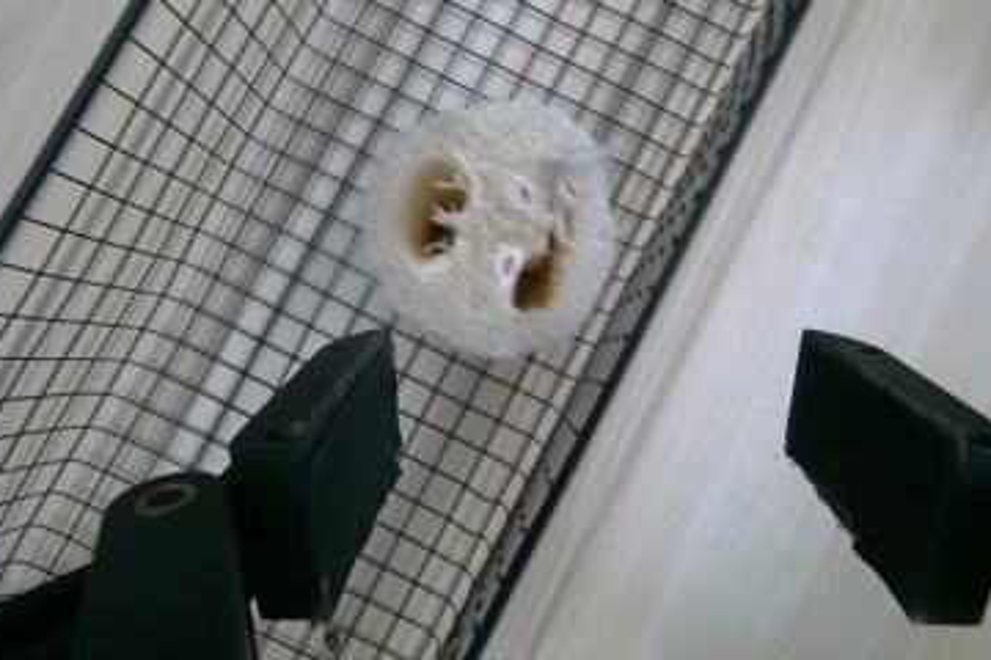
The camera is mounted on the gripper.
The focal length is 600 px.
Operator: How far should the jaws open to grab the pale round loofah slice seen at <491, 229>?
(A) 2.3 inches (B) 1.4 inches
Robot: A
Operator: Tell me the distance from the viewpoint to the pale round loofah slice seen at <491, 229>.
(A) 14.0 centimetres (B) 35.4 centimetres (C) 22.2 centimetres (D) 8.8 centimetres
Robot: A
